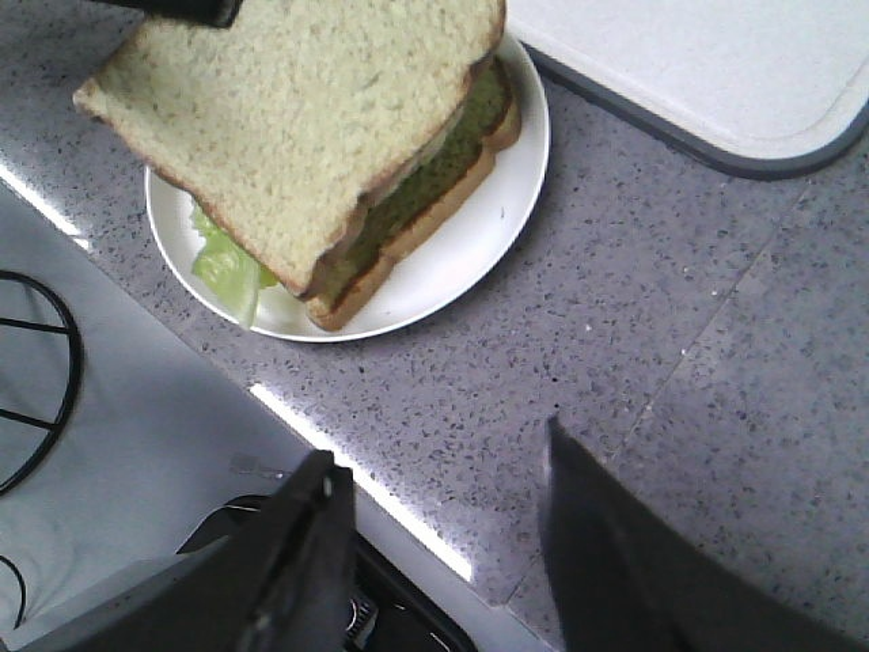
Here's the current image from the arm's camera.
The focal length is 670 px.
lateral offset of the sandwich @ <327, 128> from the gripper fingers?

4.1 cm left

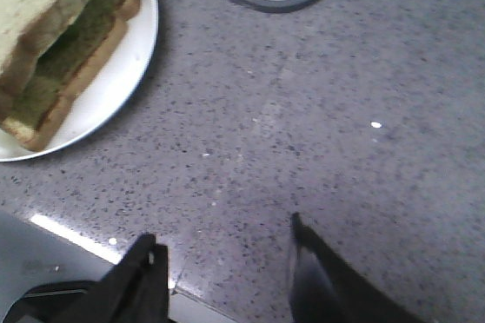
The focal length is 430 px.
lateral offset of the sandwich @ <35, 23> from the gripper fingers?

10.3 cm left

